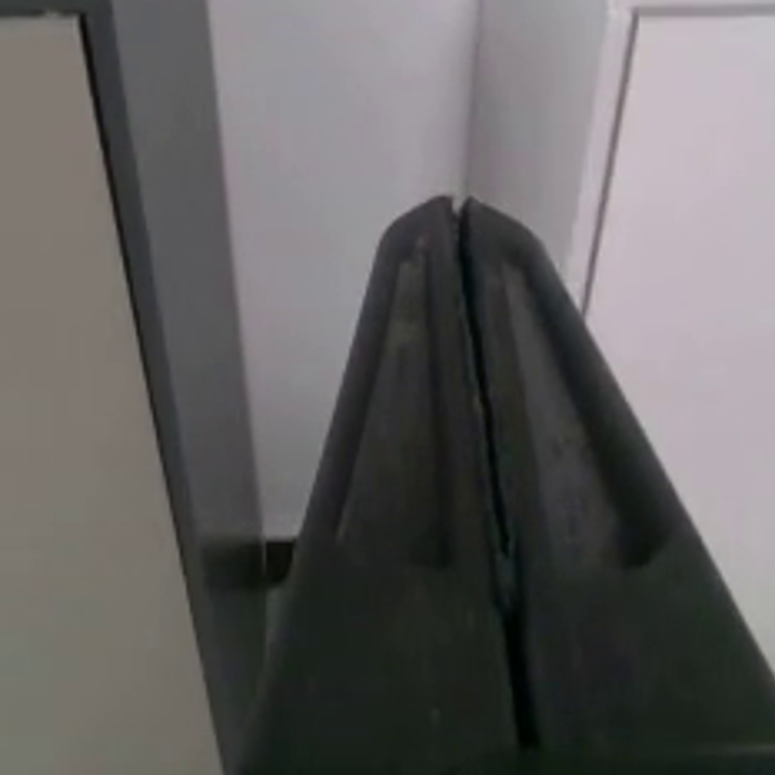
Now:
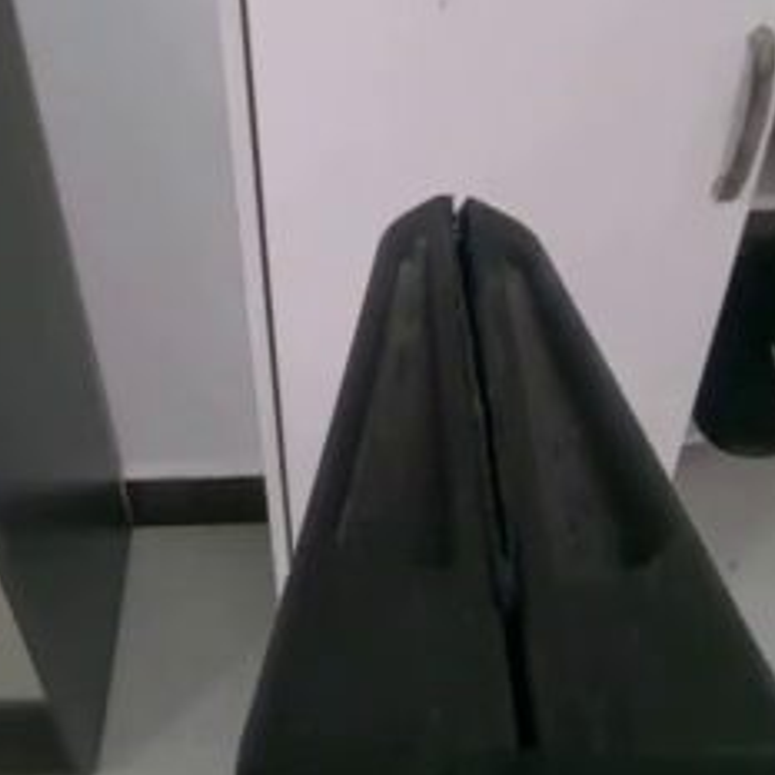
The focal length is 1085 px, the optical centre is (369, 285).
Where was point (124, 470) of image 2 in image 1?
[265, 528]
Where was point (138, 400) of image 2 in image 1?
[290, 459]
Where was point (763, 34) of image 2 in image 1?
out of view
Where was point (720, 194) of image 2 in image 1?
out of view
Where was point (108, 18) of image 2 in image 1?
[314, 68]
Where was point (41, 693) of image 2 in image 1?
out of view
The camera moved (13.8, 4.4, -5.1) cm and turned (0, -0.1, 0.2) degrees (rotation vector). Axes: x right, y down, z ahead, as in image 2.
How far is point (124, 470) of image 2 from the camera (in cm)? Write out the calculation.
Match in image 1: (265, 528)
Lens distortion: small
With the camera's turn undone = (265, 528) rotated by (0, 0.1, -0.2) degrees = (268, 528)
Parallax in x = 268 - 124 = 144 px
Pixels from centre = 268 - 369 = -101 px
Depth = (focal length * move right - pixels from centre * move ahead) / parallax = (1085 * 13.8 - (-101) * (-5.1)) / 144 = (14973 - 515.1) / 144 = 14457.9 / 144 = 100.4 cm
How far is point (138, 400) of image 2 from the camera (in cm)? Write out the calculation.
Match in image 1: (290, 459)
Lens distortion: small
With the camera's turn undone = (290, 459) rotated by (0, 0.1, -0.2) degrees = (293, 459)
Parallax in x = 293 - 138 = 155 px
Pixels from centre = 293 - 369 = -76 px
Depth = (focal length * move right - pixels from centre * move ahead) / parallax = (1085 * 13.8 - (-76) * (-5.1)) / 155 = (14973 - 387.6) / 155 = 14585.4 / 155 = 94.1 cm
